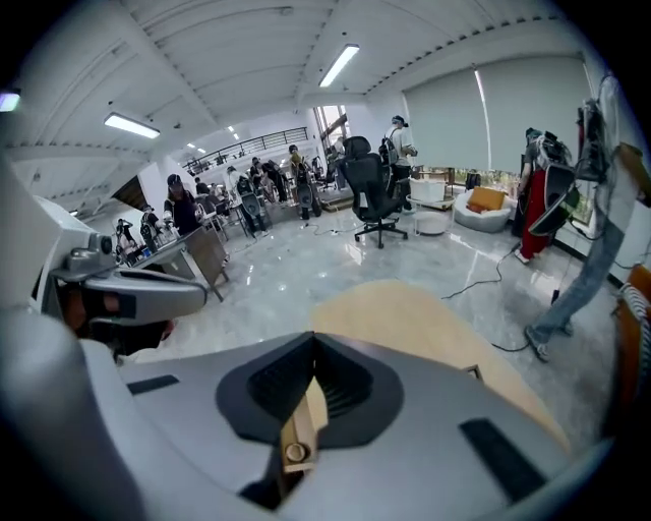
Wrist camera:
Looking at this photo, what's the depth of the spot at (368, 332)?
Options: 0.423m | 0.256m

0.423m

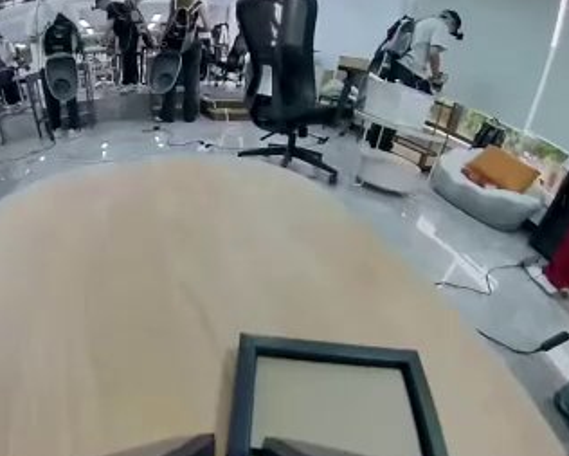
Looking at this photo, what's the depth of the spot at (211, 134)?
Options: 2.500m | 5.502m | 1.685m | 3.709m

2.500m

